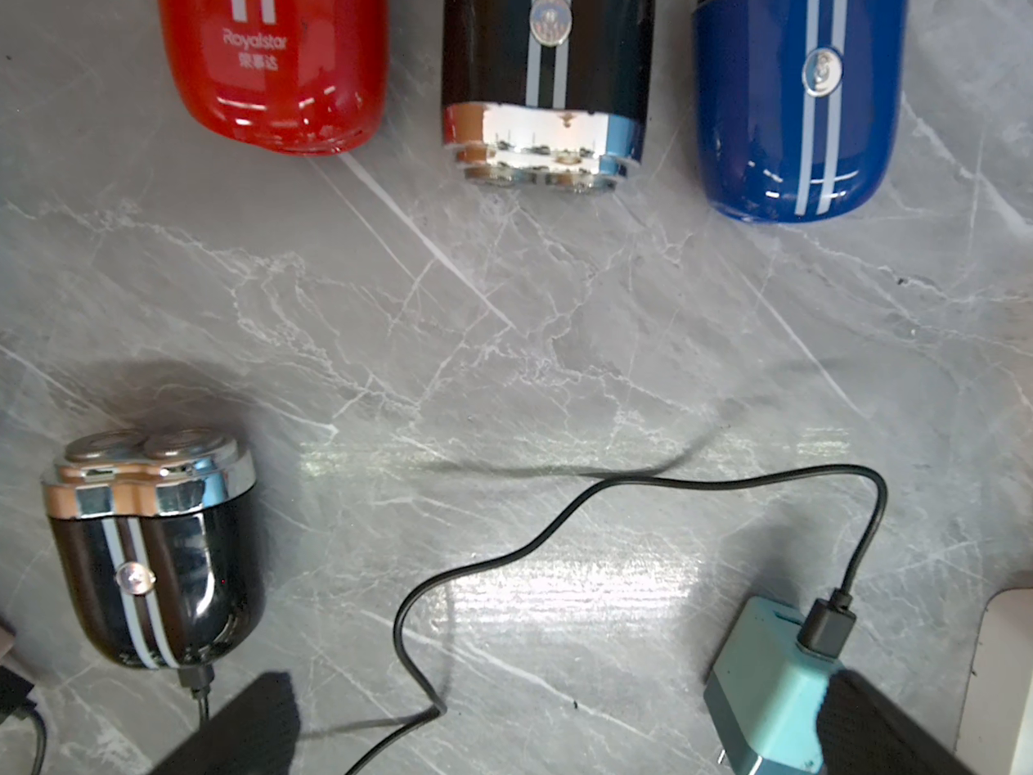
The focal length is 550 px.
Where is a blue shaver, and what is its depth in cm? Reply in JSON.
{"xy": [801, 15], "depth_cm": 13.7}
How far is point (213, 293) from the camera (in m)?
0.177
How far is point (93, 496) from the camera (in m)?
0.156
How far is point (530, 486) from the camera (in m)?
0.197
